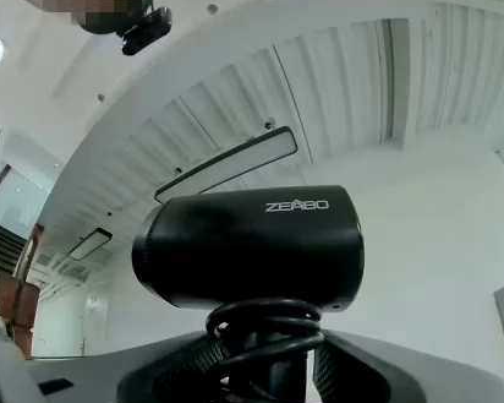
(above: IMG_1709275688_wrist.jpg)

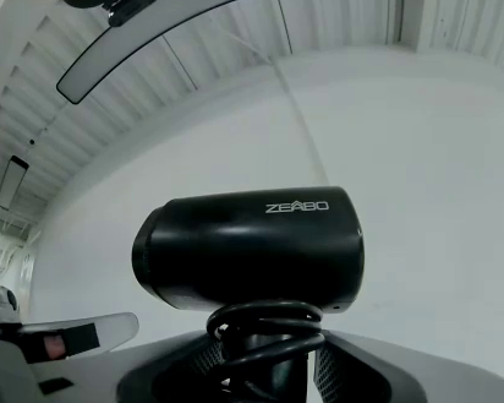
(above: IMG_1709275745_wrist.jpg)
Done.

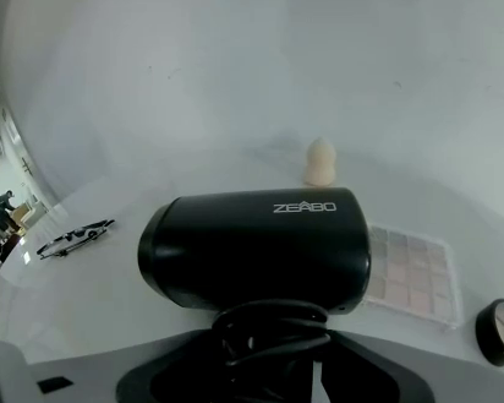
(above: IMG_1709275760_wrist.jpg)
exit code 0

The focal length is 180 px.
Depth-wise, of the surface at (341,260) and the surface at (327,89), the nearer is the surface at (341,260).
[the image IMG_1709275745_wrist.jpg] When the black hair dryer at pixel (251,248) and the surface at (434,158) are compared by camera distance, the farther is the surface at (434,158).
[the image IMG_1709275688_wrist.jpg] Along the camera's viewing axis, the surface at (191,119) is 5 feet out.
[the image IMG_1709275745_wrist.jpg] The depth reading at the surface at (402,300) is 1 foot.
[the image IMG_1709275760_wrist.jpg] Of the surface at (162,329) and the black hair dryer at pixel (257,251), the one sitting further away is the surface at (162,329).
